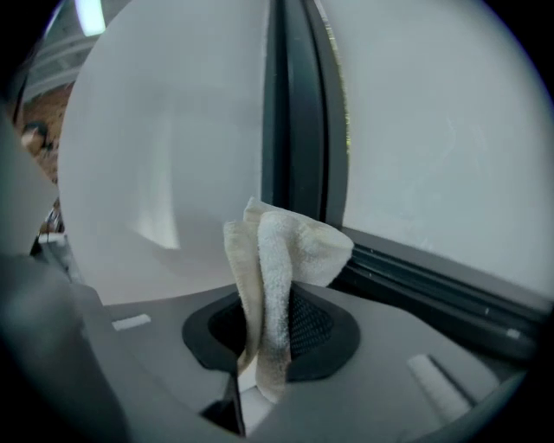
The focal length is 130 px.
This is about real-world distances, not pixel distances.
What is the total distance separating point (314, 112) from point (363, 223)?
0.520 feet

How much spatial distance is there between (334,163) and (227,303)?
174 mm

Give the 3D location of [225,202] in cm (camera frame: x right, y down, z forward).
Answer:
(-6.7, -2.1, 16.3)

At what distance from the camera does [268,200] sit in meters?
0.171

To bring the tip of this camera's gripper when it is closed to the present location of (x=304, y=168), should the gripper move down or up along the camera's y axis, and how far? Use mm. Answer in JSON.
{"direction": "up", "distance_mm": 112}

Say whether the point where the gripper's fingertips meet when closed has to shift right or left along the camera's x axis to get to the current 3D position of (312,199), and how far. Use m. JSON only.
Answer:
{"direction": "right", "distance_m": 0.047}

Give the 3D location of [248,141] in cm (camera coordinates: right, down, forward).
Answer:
(-3.9, -10.4, 15.8)

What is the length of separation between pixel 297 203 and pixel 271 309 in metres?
0.116

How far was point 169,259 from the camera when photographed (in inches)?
5.13

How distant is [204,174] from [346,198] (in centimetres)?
19.2

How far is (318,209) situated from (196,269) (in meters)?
0.178

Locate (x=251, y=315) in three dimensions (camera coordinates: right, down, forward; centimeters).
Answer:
(-1.9, 7.0, 8.2)

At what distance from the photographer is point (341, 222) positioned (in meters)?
0.183

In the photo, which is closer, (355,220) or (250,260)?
(250,260)

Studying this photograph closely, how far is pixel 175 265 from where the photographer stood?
0.447ft

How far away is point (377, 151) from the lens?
138 mm

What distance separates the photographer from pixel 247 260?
0.089 m

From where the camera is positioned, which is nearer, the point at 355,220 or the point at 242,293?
the point at 242,293

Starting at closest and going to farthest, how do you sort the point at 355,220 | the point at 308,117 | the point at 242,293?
the point at 242,293 < the point at 308,117 < the point at 355,220

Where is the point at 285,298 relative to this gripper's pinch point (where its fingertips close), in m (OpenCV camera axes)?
(0.013, 0.006, -0.019)

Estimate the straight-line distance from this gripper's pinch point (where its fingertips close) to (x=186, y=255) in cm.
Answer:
11.5

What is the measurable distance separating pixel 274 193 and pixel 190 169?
0.346ft

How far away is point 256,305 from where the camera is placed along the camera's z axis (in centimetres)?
8.4

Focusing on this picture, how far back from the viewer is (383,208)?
14.8 centimetres

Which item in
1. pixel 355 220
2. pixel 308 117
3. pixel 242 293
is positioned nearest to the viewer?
pixel 242 293

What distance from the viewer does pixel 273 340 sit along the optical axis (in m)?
0.082
